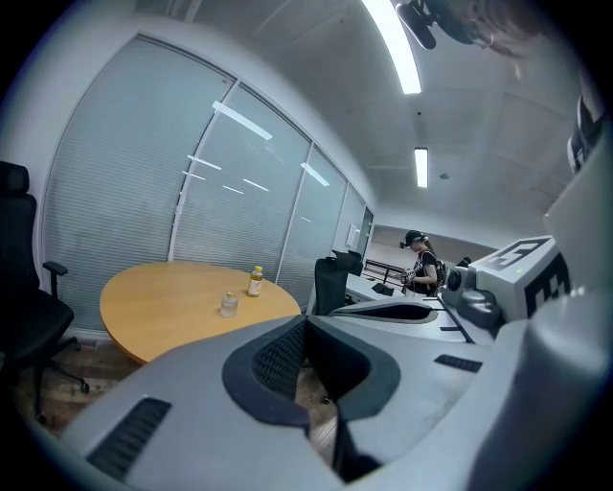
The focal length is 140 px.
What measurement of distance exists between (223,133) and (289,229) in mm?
1162

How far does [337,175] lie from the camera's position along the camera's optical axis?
219.1 cm

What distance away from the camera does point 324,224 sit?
7.192 feet

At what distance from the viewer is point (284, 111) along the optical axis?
120.8 centimetres

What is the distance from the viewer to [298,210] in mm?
1720

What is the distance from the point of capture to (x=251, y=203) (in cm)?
126.7

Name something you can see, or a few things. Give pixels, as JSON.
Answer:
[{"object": "small clear container", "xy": [229, 306]}, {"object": "person", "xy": [419, 261]}]

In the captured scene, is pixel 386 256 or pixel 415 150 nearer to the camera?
pixel 415 150

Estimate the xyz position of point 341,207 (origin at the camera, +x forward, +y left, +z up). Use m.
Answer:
(2.463, -0.616, 0.679)

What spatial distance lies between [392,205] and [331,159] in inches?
108.55

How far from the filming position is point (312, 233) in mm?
2026

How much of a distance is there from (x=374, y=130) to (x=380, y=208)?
2247mm

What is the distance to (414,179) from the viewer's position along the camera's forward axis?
10.075 feet

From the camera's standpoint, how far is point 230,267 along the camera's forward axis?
4.063 feet

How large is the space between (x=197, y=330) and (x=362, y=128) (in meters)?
3.466

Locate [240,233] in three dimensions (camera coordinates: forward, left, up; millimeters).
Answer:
(1255, 601, 115)

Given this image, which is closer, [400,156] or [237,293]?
[237,293]

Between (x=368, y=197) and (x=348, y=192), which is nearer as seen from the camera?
(x=348, y=192)
